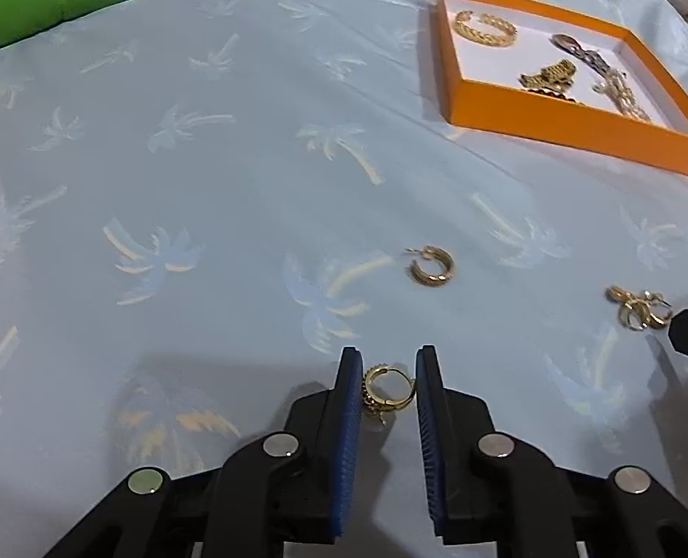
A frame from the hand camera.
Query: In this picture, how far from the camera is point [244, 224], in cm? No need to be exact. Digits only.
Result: 19
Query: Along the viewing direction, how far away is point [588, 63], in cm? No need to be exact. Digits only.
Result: 32
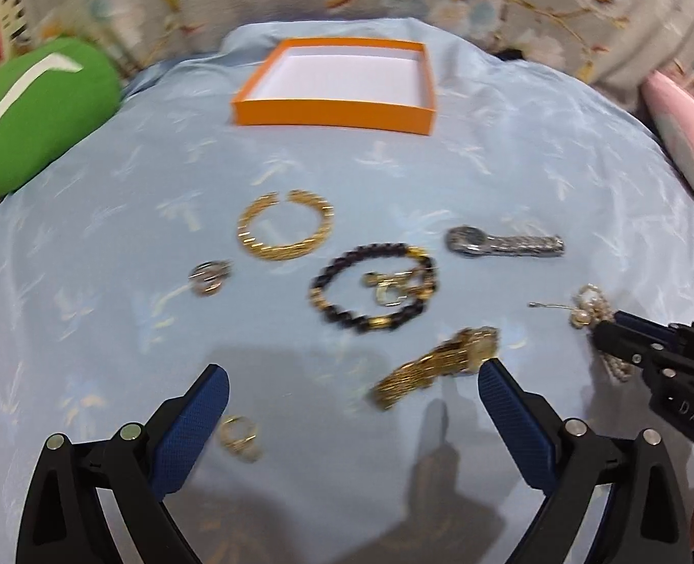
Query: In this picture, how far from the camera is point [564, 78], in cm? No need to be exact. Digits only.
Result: 41
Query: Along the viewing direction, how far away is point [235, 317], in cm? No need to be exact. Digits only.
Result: 16
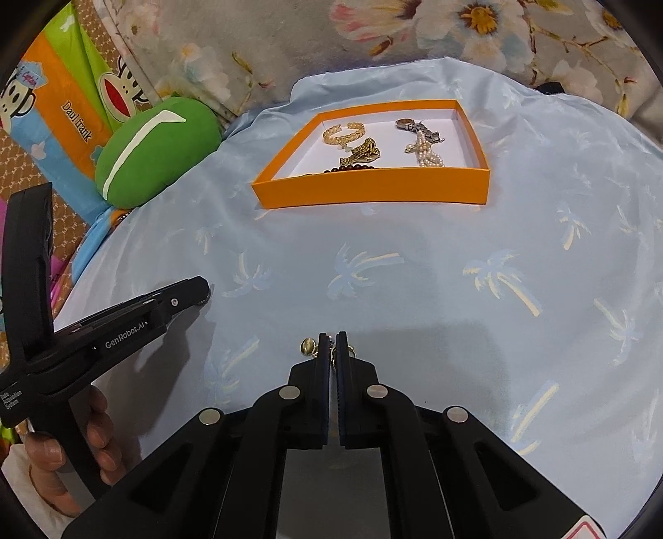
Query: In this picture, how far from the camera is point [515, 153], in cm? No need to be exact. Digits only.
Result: 19
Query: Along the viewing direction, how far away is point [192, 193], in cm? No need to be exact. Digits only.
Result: 35
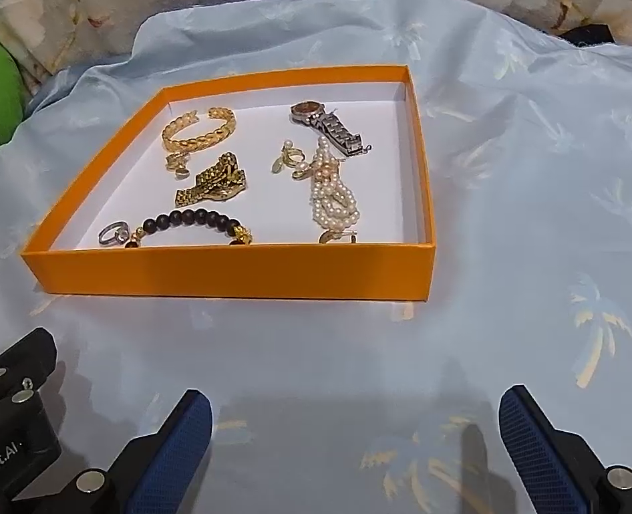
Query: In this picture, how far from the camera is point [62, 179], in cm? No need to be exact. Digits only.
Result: 29
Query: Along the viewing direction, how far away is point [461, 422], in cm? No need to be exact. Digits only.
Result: 13
